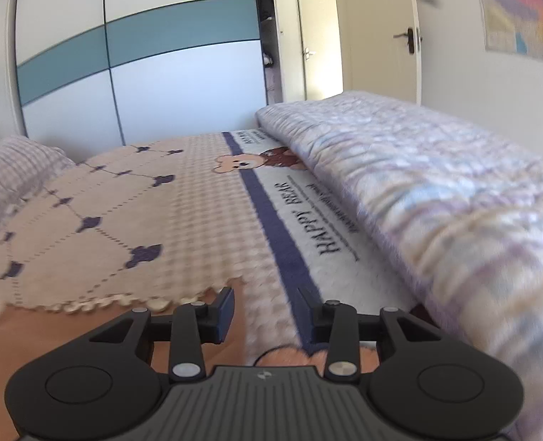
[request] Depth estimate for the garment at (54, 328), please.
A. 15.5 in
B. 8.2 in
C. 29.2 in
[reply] B
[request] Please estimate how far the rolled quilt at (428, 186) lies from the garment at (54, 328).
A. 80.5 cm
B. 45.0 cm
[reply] B
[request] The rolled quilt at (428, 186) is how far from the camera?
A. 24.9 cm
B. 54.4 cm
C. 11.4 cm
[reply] A
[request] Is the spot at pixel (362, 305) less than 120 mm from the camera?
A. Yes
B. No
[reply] B
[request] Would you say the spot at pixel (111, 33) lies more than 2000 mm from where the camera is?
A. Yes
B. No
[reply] B
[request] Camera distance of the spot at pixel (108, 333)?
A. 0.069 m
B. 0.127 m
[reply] A
